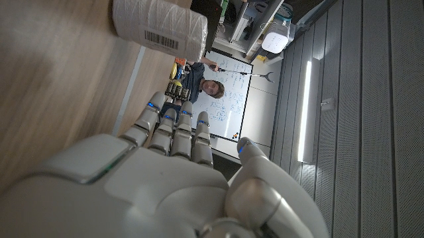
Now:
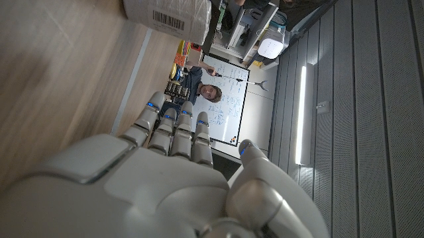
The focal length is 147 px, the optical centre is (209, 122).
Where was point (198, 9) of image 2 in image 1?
[192, 28]
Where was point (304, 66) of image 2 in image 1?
[309, 61]
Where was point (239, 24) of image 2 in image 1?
[243, 17]
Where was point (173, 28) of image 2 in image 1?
[167, 47]
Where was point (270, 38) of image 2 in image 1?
[275, 31]
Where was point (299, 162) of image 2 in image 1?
[301, 159]
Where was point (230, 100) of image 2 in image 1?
[232, 96]
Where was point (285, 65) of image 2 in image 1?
[290, 59]
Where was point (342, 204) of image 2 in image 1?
[343, 203]
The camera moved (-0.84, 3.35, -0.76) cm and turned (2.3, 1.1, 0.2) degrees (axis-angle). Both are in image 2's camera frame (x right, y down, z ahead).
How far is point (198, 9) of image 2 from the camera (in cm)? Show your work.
In image 1: (192, 28)
Lens distortion: small, but non-square pixels can throw off triangulation
Depth by eye: about 16.9 cm
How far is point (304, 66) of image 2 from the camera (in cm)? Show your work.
In image 1: (309, 61)
Lens distortion: small, but non-square pixels can throw off triangulation
Depth by eye: about 192.8 cm
